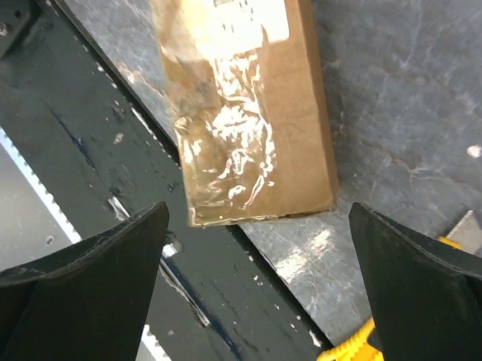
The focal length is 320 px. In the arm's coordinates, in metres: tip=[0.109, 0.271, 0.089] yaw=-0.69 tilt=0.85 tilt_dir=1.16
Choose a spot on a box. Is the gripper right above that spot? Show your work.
Box: at (233, 25)
Spot straight below the gripper: (262, 206)
Offset right in the image ~ -0.012 m
Offset up in the image ~ 0.086 m
Image right, in the arm's axes = (cos(yaw), sin(yaw)) = (cos(-0.69), sin(-0.69)) = (0.771, -0.637)
Image up, in the arm's axes = (-sin(yaw), cos(yaw)) = (0.637, 0.771)
Move = offset right * image right + offset up * image up = -0.012 * (0.771, -0.637) + 0.086 * (0.637, 0.771) = (0.046, 0.074) m
New position = tip + move = (0.109, 0.271) + (0.046, 0.074) = (0.155, 0.345) m
Length of the move = sqrt(0.046**2 + 0.074**2) = 0.087 m
Lined up (within 0.02 m)? 0.087 >= 0.02, so no
